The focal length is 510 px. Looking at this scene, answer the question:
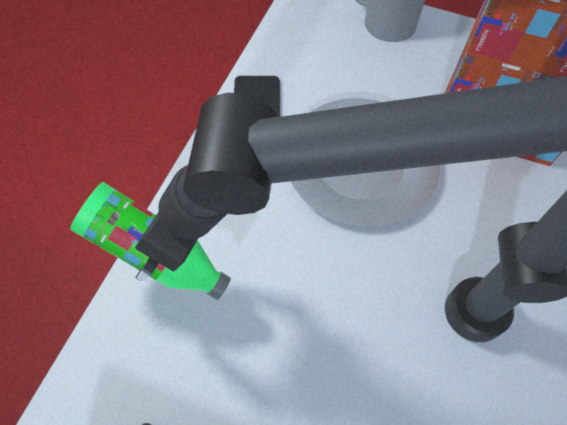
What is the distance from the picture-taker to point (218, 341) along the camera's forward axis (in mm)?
609

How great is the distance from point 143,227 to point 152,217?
0.02m

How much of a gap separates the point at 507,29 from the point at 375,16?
291mm

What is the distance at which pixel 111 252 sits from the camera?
1.736 ft

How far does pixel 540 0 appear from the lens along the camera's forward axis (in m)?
0.53

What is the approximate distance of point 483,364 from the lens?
602mm

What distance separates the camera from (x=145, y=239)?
42.3 cm

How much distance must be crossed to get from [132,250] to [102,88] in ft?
4.12

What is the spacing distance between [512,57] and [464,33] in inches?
11.23

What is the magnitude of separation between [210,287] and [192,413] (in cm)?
14.7

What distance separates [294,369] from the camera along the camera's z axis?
0.60 metres

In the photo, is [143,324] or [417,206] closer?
[143,324]

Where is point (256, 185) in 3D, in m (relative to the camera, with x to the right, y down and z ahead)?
(-0.016, -0.017, 0.311)

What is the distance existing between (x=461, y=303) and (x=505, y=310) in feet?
0.20

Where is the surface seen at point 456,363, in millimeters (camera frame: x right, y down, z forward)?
(203, 178, 602)

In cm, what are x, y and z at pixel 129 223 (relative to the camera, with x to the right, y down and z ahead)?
(-15.7, 1.1, 51.8)

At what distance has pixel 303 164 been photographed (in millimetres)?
311

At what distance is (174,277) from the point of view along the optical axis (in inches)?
20.92

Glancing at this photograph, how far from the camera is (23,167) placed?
4.842 ft
